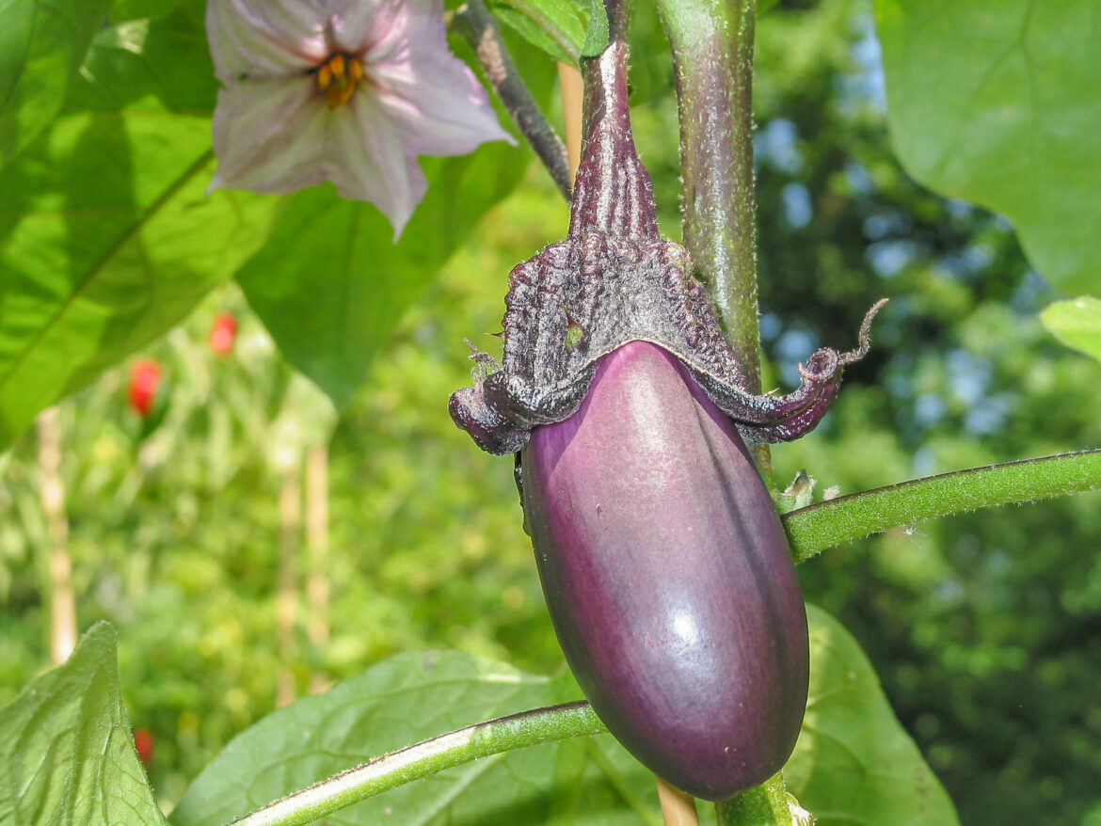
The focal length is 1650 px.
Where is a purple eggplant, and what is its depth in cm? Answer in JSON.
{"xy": [671, 576], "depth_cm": 24.2}
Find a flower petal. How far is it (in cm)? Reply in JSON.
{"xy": [374, 161], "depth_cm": 34.4}
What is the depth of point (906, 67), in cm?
38.5
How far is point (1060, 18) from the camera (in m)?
0.372
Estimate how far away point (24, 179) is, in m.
0.370
